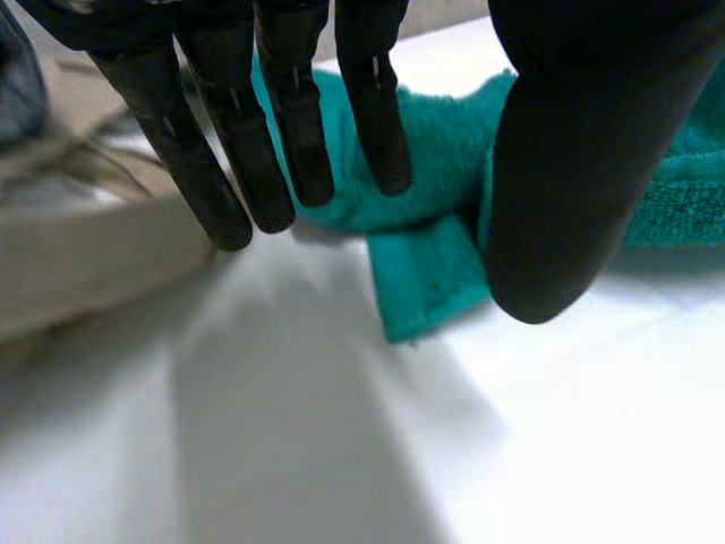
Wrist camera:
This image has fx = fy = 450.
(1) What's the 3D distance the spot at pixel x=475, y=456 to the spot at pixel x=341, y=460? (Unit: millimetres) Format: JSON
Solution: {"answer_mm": 43}
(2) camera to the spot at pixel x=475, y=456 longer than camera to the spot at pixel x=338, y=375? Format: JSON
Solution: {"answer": false}
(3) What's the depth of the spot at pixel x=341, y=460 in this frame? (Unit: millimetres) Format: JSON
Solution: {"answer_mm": 144}
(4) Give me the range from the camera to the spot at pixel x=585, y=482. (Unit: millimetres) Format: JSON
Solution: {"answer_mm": 133}
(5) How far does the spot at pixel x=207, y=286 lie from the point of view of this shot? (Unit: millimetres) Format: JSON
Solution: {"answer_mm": 206}
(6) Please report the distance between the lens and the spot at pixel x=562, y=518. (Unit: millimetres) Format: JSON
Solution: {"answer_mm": 126}
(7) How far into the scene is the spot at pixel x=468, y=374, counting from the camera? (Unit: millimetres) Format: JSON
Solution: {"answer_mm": 162}
